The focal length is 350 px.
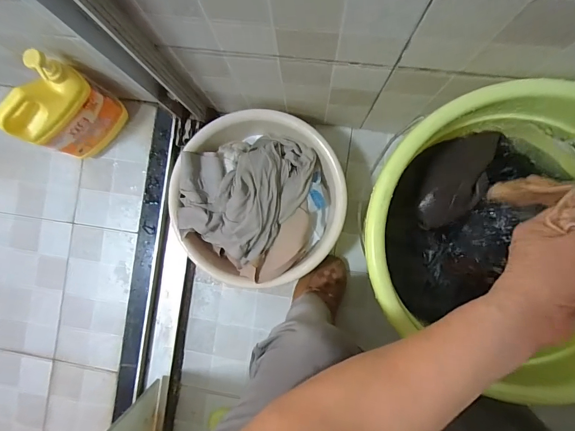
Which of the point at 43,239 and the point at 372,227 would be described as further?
the point at 43,239

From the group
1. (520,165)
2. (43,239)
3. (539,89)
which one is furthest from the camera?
(43,239)

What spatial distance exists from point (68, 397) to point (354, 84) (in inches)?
33.29

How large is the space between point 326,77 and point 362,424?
43.4 cm

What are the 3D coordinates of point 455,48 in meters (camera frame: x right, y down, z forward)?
(0.184, -0.184, 0.394)

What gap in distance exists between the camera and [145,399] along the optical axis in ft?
2.099

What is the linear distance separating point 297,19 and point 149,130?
488mm

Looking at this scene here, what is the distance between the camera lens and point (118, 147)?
0.750 m

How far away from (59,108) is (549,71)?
703 millimetres

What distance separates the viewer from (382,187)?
0.421m

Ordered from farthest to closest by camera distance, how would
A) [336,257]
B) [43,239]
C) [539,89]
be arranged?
[43,239] → [336,257] → [539,89]

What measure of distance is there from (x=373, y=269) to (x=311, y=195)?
25.3 cm

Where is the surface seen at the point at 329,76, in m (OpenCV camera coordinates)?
(0.059, -0.199, 0.502)

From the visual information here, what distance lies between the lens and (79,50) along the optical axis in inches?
22.21

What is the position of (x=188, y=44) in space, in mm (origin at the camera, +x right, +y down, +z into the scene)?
(-129, -223, 448)

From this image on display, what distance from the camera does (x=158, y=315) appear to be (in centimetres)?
71.6

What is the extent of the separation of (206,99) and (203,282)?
37.8cm

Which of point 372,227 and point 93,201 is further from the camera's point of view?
point 93,201

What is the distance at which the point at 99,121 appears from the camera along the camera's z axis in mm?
656

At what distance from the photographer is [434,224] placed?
1.706ft

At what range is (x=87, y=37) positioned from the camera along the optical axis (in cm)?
39.9

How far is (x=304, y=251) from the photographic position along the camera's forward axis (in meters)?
0.638
